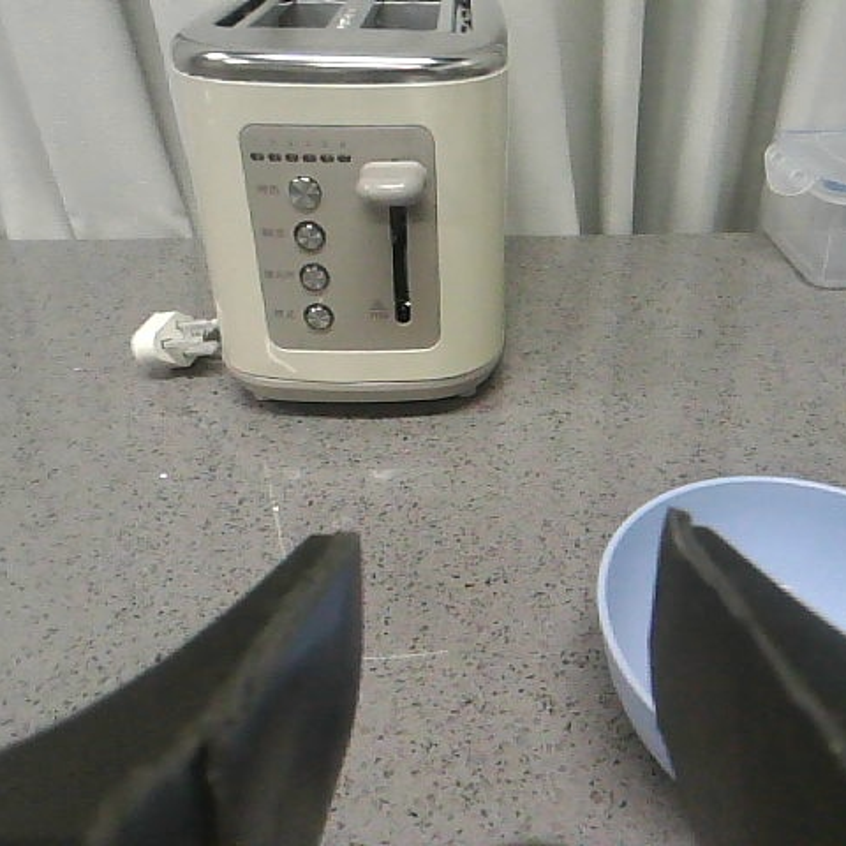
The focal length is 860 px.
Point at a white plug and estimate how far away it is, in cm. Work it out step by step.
Location: (173, 339)
Endpoints: (175, 312), (175, 367)
Size in the image = 367 - 312 = 55 px
Real size ~ 3.0 cm
Depth = focal length * real size / size in the image = 860 * 3.0 / 55 = 46.9 cm
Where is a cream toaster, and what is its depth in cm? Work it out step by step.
Location: (346, 124)
Endpoints: (196, 200), (503, 200)
Size in the image = 503 - 196 = 307 px
Real size ~ 14.1 cm
Depth = focal length * real size / size in the image = 860 * 14.1 / 307 = 39.5 cm
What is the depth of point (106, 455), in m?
0.426
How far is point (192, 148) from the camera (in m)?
0.385
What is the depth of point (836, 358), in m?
0.513
